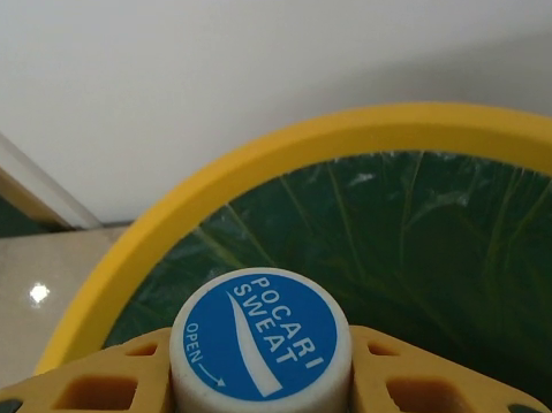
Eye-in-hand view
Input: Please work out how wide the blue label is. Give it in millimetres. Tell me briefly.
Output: Approximately 25 mm.
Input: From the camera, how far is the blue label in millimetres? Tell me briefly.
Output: Maybe 75 mm.
